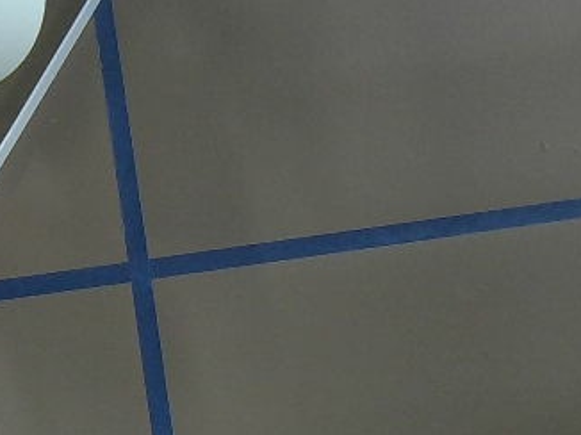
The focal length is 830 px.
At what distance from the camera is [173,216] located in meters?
0.401

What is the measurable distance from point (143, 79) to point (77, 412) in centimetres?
16.6

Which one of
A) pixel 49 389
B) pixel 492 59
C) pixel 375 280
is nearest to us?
pixel 49 389

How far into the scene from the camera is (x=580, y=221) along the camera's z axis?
427 millimetres

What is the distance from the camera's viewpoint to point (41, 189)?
39.4cm

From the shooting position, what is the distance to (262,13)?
424 mm

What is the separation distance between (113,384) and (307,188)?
0.439 ft

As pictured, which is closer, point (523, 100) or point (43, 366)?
point (43, 366)

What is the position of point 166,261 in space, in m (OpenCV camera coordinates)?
(-0.060, 0.021, 0.397)

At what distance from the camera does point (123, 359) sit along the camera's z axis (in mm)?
386

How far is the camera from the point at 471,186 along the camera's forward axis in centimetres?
42.3

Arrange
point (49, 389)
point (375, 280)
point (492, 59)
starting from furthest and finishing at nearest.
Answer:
1. point (492, 59)
2. point (375, 280)
3. point (49, 389)

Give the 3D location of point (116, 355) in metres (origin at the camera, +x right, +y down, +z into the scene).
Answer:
(-0.082, 0.066, 0.386)

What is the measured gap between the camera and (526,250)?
0.421m

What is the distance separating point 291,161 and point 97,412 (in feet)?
0.505

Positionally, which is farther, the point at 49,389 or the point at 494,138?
the point at 494,138

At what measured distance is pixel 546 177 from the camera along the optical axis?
0.429 meters

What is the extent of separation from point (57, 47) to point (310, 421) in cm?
22.0

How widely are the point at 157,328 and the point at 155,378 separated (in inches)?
0.94

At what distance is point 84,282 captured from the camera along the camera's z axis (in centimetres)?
38.9

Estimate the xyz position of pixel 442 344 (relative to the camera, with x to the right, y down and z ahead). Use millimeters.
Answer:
(73, 62, 408)

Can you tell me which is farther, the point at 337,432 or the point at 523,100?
the point at 523,100

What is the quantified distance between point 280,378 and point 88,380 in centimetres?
9.2
